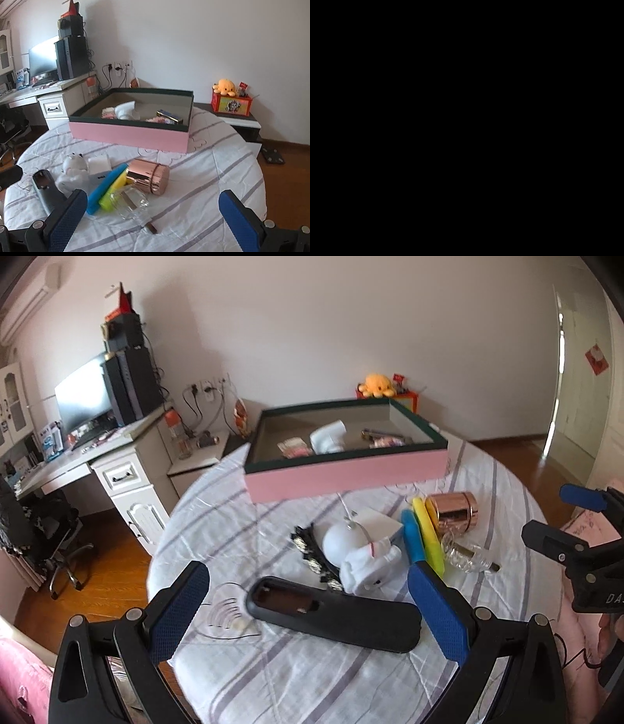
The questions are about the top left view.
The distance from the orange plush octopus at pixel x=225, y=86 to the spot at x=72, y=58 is 124 cm.
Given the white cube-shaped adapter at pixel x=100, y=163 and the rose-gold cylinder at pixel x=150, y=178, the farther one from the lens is the white cube-shaped adapter.
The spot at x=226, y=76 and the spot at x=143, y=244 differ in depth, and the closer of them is the spot at x=143, y=244.
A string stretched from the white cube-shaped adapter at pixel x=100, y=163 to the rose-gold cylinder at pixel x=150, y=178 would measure 10 cm.
